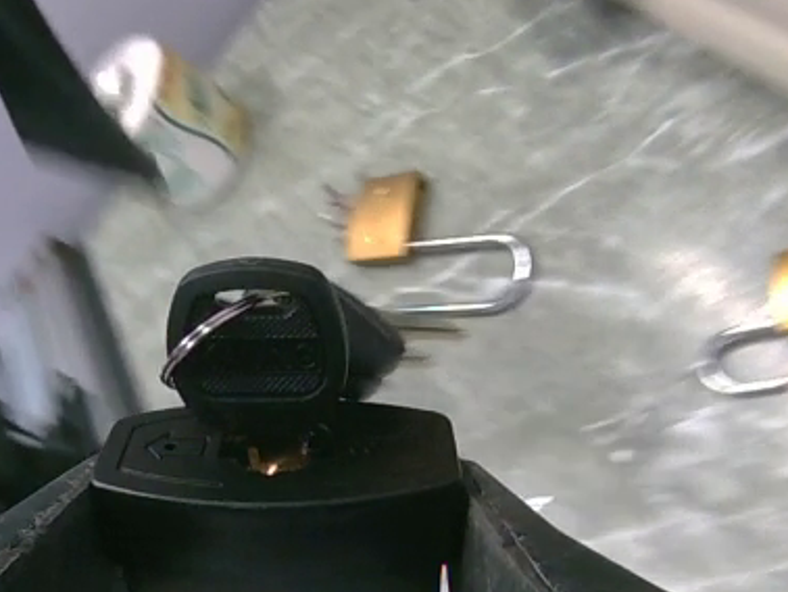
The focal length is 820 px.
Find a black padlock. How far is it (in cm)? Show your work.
Pixel: (286, 590)
Endpoints: (116, 562), (453, 549)
Apparent span = sqrt((453 - 116)^2 + (562 - 549)^2) = 337 px
Physical span: about 5.3 cm
Distance = focal length * physical span / apparent span = 820 * 5.3 / 337 = 12.9 cm
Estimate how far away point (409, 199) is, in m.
0.497
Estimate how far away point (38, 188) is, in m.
0.776
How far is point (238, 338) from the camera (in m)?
0.127
